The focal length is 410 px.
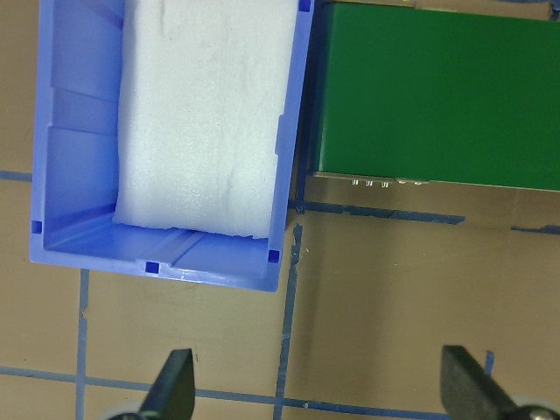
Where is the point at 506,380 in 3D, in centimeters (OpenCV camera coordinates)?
(26.4, 19.9, 47.6)

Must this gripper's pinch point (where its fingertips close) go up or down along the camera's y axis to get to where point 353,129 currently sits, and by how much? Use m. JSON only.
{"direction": "up", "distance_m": 0.131}

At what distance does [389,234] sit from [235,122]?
0.21m

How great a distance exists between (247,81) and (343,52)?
0.10 meters

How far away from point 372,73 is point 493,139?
0.13 meters

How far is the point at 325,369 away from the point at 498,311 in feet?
0.69

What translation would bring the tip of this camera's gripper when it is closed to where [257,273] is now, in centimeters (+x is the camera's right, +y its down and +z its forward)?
(-3.3, -0.7, 17.2)

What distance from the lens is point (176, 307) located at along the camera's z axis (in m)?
0.47

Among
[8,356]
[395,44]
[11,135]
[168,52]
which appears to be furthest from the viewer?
[8,356]

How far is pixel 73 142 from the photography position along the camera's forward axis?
34.6 centimetres

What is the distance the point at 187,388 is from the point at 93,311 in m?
0.39

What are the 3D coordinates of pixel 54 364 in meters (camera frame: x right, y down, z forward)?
(-0.272, 0.183, 0.483)

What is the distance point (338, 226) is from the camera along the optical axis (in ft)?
1.49

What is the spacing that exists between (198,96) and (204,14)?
79 millimetres

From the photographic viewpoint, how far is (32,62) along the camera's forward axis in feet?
1.43

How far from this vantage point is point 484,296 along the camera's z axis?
462mm

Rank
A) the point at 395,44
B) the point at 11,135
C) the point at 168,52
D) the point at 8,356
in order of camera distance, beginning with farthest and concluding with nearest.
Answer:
the point at 8,356 > the point at 11,135 > the point at 168,52 > the point at 395,44

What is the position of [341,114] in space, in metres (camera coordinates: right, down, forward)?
(0.053, -0.088, 0.365)

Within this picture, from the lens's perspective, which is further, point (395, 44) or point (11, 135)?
point (11, 135)

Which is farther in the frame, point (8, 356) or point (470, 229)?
point (8, 356)

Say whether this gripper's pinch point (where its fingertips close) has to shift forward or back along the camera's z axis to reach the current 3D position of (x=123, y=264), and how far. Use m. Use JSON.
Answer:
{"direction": "forward", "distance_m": 0.162}

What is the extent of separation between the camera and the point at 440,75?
0.36 m

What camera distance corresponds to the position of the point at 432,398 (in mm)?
481

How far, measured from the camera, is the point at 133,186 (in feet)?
1.37

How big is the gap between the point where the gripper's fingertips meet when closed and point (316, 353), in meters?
0.33

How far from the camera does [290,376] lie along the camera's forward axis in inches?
18.88
